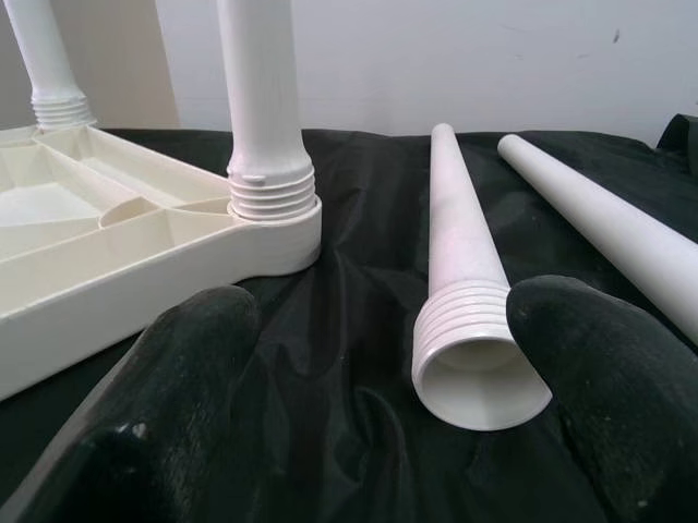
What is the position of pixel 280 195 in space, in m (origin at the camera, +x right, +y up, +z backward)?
(-0.035, 0.031, -0.229)

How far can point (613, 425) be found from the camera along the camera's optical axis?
6.5 cm

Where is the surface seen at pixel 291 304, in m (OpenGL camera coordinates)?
(-0.029, -0.025, -0.226)

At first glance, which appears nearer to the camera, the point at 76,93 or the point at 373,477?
the point at 373,477

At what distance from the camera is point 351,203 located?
0.328 m

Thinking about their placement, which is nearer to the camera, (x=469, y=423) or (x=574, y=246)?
(x=469, y=423)

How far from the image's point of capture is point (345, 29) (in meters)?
0.463

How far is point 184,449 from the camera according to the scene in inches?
2.47

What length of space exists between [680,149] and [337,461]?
1.596 ft

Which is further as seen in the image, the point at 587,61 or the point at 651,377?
the point at 587,61

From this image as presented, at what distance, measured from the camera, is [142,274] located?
0.194m

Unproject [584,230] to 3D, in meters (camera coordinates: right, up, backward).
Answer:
(0.137, 0.014, -0.252)

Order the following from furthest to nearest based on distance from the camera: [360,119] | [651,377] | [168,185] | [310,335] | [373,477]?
[360,119] > [168,185] > [310,335] > [373,477] > [651,377]

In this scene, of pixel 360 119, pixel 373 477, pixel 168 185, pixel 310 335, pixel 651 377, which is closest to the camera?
pixel 651 377

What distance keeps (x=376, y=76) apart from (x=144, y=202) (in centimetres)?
30.1

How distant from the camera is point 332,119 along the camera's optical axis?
19.58 inches

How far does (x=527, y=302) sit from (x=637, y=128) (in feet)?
1.518

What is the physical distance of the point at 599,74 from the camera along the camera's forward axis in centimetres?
43.9

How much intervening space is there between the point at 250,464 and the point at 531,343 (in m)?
0.098

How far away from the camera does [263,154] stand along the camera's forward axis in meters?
0.220

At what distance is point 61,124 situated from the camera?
422mm

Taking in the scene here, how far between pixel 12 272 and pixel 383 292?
192 mm

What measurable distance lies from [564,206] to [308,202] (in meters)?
0.162
